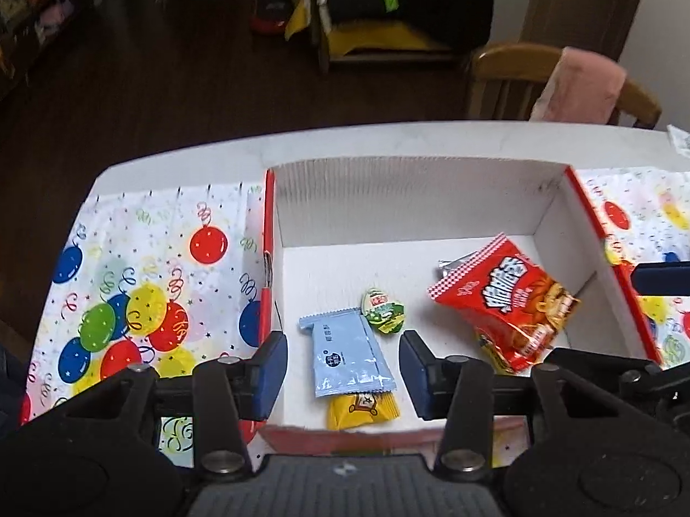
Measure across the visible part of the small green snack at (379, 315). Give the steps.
Physical size ≈ 3.0 cm
Endpoints: (371, 327), (391, 300)
Apparent size = √((391 − 371)² + (327 − 300)²) = 34 px
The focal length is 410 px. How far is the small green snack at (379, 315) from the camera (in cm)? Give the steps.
Depth = focal length × physical size / apparent size = 410 × 3.0 / 34 = 36.2 cm
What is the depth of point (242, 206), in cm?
44.3
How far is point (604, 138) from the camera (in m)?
0.547
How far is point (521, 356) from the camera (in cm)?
28.3
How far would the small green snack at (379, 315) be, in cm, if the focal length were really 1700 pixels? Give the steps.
Depth = focal length × physical size / apparent size = 1700 × 3.0 / 34 = 150.0 cm
